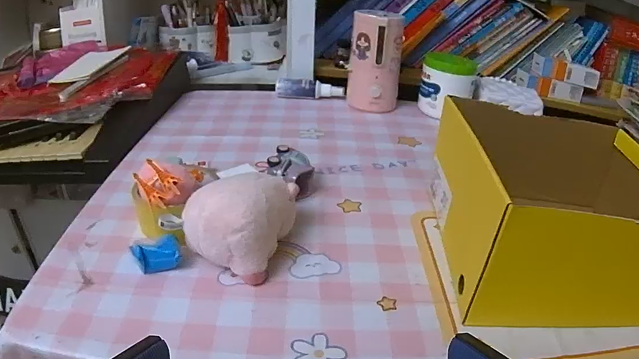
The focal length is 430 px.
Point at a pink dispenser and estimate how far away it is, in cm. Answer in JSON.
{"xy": [373, 60], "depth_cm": 62.0}
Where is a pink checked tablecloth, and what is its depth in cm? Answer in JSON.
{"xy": [216, 314], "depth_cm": 32.3}
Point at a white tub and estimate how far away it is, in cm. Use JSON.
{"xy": [447, 84], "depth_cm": 62.7}
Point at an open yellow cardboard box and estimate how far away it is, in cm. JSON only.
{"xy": [566, 258], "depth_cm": 27.1}
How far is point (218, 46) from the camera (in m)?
0.688
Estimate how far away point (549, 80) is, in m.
0.715
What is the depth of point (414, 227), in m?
0.425
